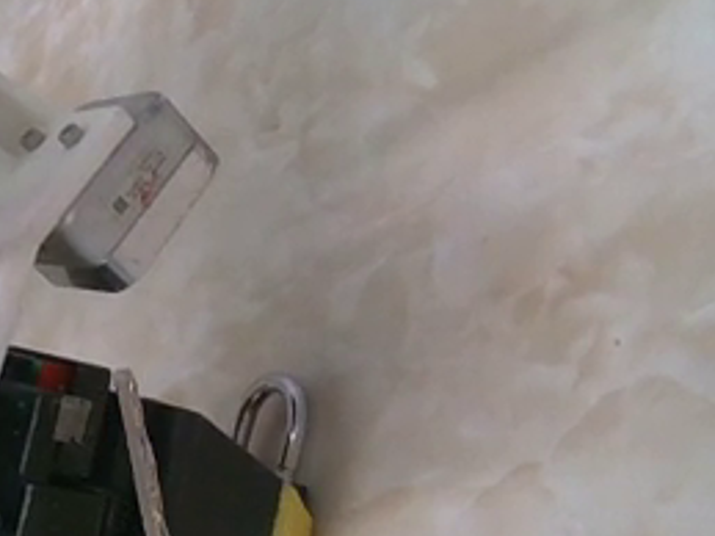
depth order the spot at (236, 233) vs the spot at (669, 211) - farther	The spot at (236, 233).
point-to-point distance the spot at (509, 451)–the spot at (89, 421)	4 inches.
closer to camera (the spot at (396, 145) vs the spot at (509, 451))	The spot at (509, 451).
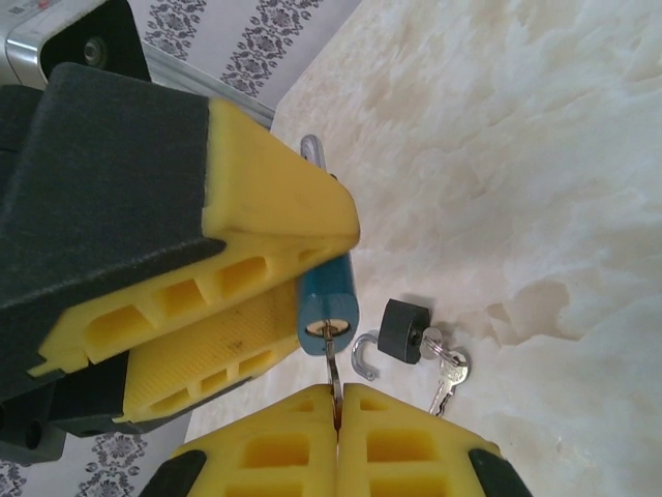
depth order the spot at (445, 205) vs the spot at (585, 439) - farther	The spot at (445, 205).
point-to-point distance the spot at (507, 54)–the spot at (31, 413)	11 inches.
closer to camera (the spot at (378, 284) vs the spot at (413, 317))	The spot at (413, 317).
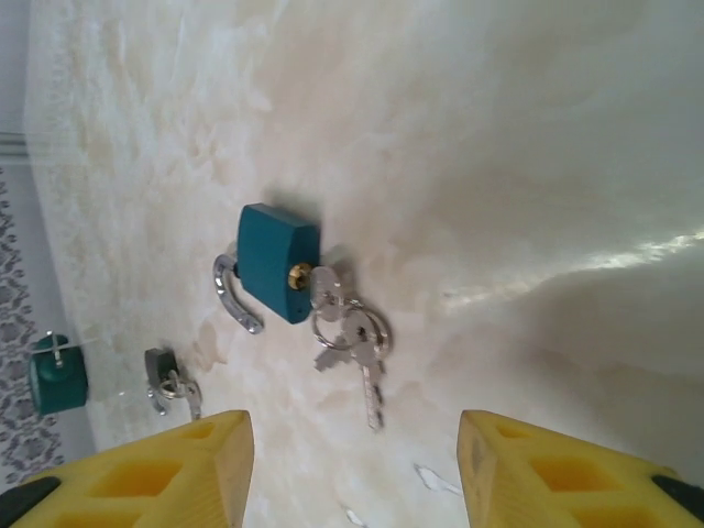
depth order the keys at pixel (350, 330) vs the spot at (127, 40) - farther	The spot at (127, 40).
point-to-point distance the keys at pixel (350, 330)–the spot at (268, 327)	2 inches.
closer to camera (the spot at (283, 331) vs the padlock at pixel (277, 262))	The padlock at pixel (277, 262).
